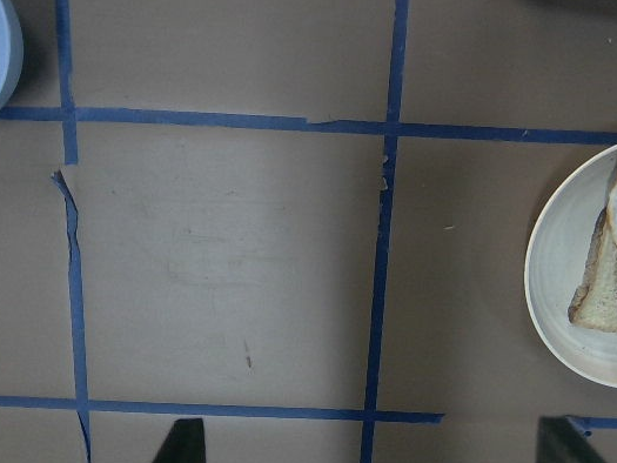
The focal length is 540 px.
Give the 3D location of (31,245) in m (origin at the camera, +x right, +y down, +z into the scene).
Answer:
(-0.215, 0.011, 0.429)

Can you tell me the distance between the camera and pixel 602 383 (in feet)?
1.380

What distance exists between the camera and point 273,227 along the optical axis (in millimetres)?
424

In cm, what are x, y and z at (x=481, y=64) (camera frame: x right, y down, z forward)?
(12.6, -12.3, 39.6)

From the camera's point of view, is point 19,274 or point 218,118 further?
point 19,274

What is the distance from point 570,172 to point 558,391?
185 millimetres

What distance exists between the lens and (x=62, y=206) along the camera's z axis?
0.422 meters

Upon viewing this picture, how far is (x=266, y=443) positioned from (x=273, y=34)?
1.082ft

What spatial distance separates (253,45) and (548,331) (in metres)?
0.313

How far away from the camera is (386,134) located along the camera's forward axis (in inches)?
16.07

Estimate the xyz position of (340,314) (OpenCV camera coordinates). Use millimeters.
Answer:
(26, 67, 438)

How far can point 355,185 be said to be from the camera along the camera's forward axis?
16.39 inches

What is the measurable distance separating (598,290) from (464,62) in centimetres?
20.3

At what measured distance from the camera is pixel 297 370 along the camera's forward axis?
1.474 ft

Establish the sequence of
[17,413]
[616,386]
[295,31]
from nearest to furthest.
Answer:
[295,31], [616,386], [17,413]

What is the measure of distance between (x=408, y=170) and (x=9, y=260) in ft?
1.041

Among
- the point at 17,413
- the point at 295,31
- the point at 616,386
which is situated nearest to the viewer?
the point at 295,31

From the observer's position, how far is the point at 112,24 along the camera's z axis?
394 mm

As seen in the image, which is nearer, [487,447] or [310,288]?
[310,288]

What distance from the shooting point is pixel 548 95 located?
15.77 inches

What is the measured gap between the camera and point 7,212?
1.391 ft

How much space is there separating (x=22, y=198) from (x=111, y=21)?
0.487 feet
